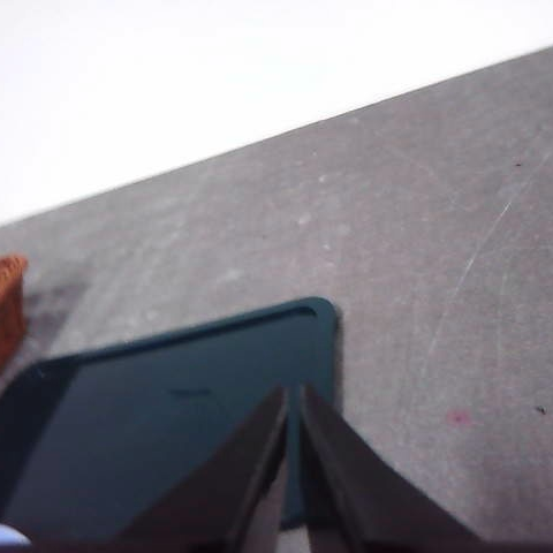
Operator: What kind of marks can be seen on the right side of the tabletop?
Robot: pale scratches and small spots
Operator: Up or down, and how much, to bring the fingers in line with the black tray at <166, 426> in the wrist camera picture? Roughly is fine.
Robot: 13 centimeters down
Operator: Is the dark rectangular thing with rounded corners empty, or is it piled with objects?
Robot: empty
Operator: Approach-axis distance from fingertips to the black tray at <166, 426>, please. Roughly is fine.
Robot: 15 centimeters
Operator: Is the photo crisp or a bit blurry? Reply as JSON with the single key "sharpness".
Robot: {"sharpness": "a bit blurry"}
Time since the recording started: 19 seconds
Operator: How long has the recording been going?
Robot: 19 seconds
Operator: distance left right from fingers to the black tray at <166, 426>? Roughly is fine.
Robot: 7 centimeters to the left
